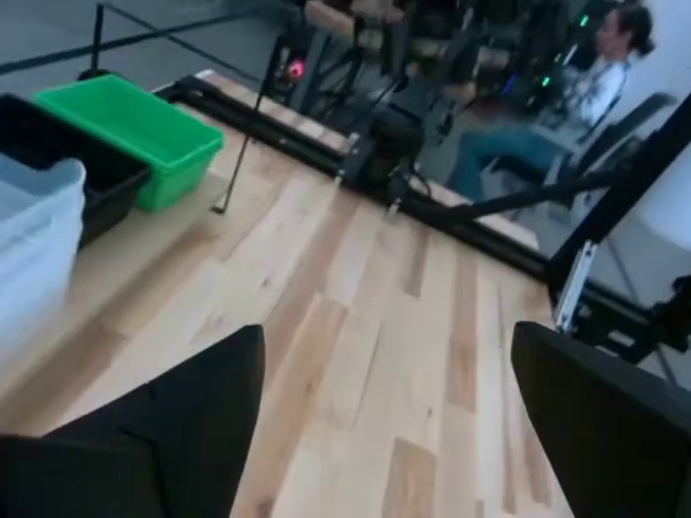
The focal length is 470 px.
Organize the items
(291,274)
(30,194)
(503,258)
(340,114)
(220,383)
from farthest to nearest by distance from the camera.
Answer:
(340,114)
(503,258)
(291,274)
(30,194)
(220,383)

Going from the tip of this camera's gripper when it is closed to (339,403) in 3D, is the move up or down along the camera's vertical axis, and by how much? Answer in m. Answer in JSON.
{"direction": "down", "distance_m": 0.123}

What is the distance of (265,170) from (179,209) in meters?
0.256

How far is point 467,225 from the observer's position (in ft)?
2.801

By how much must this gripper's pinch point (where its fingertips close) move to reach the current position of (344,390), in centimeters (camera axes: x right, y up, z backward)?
(-1.1, -11.5, -36.7)

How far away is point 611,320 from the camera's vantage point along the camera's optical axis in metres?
0.854

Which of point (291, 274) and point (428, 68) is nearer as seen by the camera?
point (428, 68)

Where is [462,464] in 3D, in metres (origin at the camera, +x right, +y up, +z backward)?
(0.118, -0.206, -0.465)

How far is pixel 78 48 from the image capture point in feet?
8.390

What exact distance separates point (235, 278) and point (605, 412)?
1.616 ft

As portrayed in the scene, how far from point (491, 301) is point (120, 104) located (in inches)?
22.78

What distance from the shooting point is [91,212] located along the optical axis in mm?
382

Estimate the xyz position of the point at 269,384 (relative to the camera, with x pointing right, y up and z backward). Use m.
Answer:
(-0.072, -0.120, -0.444)

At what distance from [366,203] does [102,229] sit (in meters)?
0.460

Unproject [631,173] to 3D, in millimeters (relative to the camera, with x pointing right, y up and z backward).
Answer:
(441, 132, -715)

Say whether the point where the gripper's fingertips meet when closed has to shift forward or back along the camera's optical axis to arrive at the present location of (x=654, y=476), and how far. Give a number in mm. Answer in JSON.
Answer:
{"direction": "back", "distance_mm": 46}

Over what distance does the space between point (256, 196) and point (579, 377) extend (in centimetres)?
63.8

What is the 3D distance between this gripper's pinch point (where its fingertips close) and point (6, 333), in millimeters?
309

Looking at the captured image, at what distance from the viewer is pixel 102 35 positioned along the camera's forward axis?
2.807 metres

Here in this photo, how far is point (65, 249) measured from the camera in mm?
320

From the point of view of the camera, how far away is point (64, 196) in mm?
288

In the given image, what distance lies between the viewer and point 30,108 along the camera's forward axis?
0.439m

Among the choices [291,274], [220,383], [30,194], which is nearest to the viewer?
[220,383]

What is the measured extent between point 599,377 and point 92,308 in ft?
1.282

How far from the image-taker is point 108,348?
1.330ft

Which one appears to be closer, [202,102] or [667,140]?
[667,140]
